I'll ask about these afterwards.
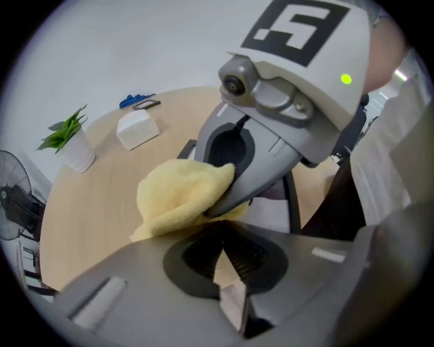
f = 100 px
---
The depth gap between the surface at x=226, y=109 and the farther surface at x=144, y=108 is 266 millimeters.
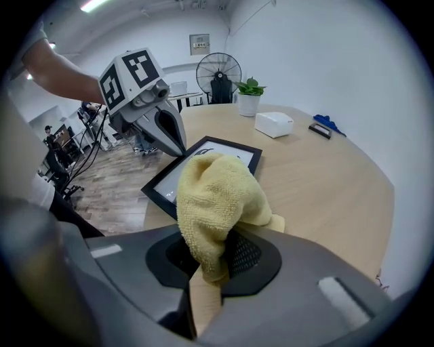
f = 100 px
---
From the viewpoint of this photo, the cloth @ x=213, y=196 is 72 millimeters away.
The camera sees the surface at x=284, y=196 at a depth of 146 millimeters.
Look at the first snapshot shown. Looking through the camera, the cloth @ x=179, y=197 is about 75 millimeters away.
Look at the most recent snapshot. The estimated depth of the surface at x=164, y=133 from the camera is 160 millimeters.
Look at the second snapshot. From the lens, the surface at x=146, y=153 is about 1633 millimeters away.
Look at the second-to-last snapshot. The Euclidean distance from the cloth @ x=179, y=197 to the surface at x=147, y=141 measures 228 millimeters.
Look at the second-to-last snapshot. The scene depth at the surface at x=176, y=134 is 236 millimeters.
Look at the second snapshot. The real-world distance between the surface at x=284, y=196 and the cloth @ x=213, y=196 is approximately 136 millimeters.
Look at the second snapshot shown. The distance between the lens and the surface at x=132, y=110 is 110 millimeters.
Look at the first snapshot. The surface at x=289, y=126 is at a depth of 67 millimeters.
